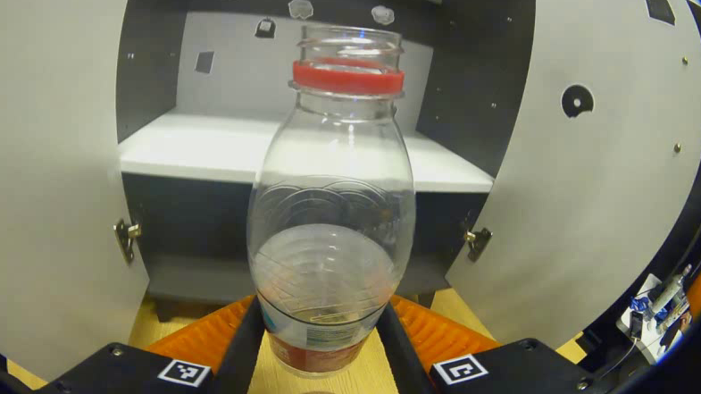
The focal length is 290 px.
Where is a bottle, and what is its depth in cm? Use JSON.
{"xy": [331, 220], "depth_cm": 8.1}
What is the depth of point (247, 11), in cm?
43.3
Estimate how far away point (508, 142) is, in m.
0.33
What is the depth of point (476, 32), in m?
0.39
